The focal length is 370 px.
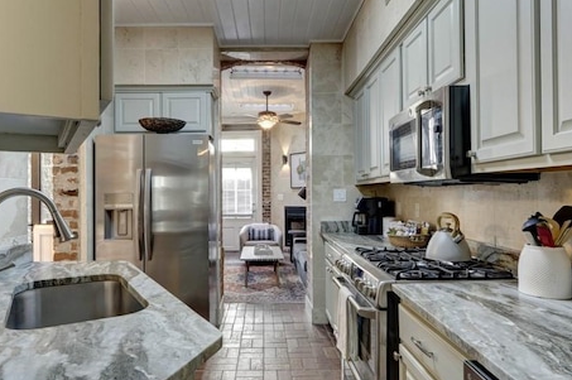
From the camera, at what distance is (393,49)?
2.54 meters

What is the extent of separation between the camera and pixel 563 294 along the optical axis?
1346 mm

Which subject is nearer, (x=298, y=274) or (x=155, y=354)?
(x=155, y=354)

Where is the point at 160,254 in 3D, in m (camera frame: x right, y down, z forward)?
(-1.05, 0.54, 3.07)

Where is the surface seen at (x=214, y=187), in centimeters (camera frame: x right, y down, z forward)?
(-69, -2, 351)

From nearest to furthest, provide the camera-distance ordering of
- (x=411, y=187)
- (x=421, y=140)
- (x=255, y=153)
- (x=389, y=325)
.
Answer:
(x=389, y=325)
(x=421, y=140)
(x=411, y=187)
(x=255, y=153)

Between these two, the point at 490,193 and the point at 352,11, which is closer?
the point at 490,193

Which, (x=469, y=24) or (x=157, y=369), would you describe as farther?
(x=469, y=24)

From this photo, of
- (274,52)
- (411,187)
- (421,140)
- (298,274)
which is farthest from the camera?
(298,274)

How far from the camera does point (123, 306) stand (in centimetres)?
159

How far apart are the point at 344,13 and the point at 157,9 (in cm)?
161

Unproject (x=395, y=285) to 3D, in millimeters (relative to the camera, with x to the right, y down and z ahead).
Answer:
(460, 404, 1564)

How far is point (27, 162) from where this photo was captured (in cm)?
196

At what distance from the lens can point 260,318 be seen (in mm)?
3837

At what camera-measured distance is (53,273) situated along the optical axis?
5.48ft

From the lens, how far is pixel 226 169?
896 cm

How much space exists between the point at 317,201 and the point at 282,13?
1735 mm

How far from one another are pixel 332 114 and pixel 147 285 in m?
2.76

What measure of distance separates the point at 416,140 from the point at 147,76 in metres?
2.61

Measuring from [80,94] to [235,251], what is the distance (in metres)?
8.15

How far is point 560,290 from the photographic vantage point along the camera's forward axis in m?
1.35

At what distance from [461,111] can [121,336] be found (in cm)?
157

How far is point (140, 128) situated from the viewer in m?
3.51
